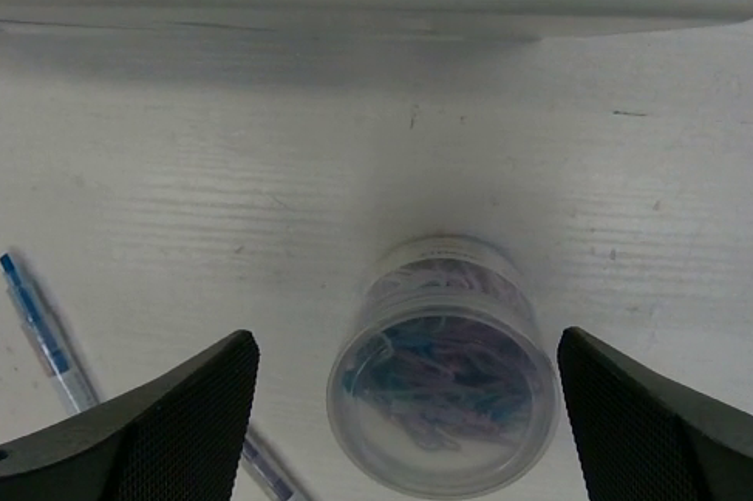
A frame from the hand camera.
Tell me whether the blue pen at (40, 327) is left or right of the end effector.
left
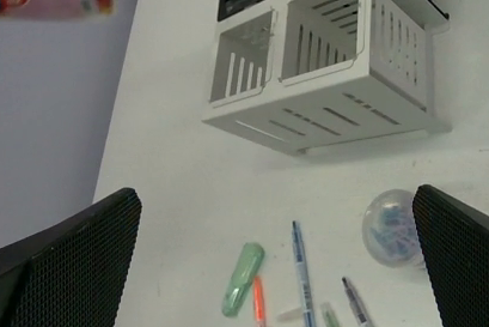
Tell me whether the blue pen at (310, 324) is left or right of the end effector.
right
